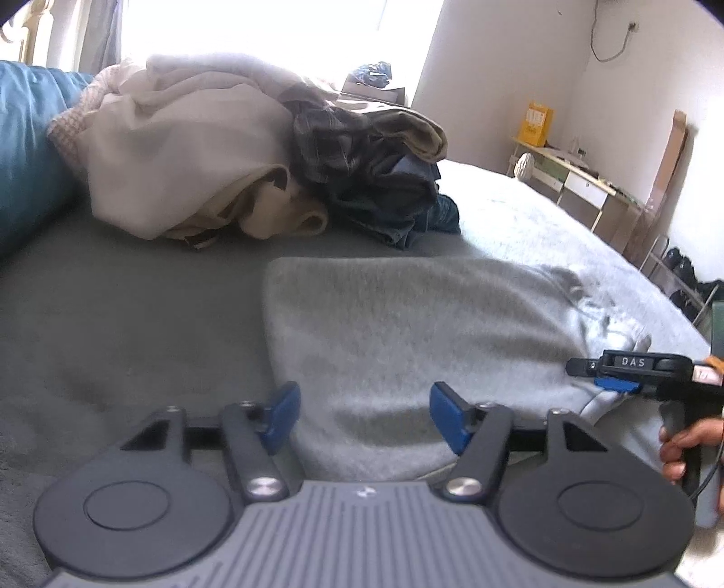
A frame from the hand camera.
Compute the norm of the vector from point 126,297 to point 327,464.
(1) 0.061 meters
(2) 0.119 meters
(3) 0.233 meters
3
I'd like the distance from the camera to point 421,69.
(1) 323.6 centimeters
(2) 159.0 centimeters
2
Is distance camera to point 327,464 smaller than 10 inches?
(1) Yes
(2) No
1
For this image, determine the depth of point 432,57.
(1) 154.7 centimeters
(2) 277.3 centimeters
1
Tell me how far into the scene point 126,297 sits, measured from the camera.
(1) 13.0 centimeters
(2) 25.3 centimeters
2
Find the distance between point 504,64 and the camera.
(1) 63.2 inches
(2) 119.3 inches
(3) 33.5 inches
1
